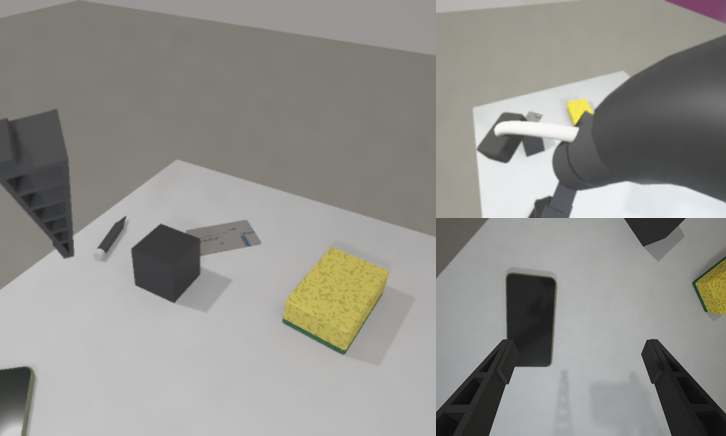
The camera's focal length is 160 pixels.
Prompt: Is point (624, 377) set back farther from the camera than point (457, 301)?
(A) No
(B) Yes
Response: (B) Yes

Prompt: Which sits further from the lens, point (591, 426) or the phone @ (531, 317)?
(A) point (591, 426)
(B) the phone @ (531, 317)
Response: (A) point (591, 426)

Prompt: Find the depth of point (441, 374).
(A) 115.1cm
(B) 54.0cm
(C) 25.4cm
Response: (C) 25.4cm

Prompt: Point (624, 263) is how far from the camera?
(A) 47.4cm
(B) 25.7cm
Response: (B) 25.7cm

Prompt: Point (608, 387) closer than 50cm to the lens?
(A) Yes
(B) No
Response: (A) Yes

